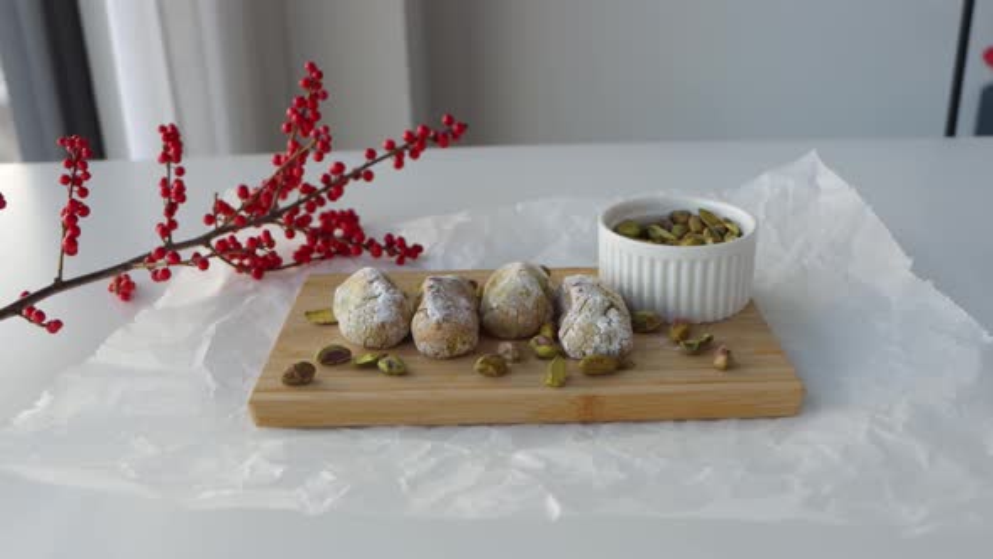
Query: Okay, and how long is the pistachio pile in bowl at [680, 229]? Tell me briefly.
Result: close to 7.3 cm
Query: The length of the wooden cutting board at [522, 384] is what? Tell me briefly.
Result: About 27.6 cm.
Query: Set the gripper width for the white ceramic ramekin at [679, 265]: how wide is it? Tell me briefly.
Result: Around 8.7 cm, I'd say.
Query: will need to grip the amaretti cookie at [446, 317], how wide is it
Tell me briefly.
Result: Something like 3.4 cm.
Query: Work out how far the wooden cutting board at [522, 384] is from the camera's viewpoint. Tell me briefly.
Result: 80.5 cm or so.
